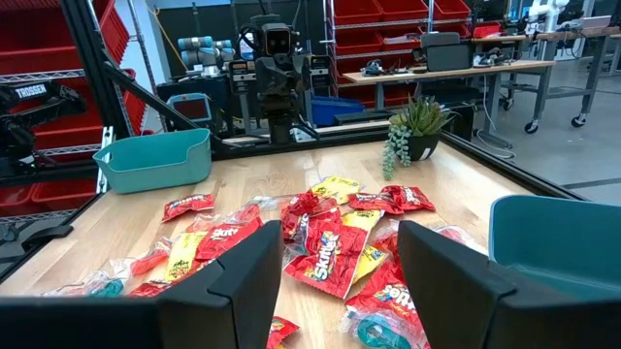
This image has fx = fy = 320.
Q1. If this picture were projected onto a screen, which side would the yellow packet located at <186, 243> be on for the audience in front: right or left?
A1. left

Q2. Coming at the red candy packet located at <199, 202> from the side opposite the gripper: is that from the right or left in the image?
A2. left

